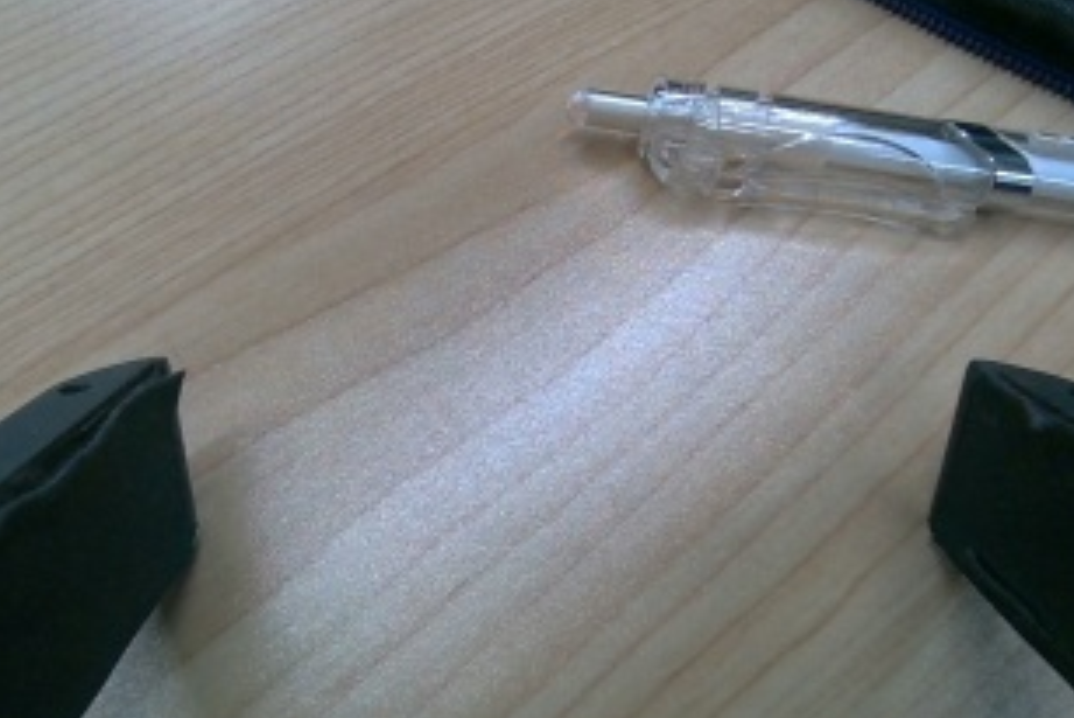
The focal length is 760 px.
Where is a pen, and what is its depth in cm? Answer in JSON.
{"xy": [743, 145], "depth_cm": 11.2}
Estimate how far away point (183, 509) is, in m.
0.088
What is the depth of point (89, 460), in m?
0.068
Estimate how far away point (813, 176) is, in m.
0.113
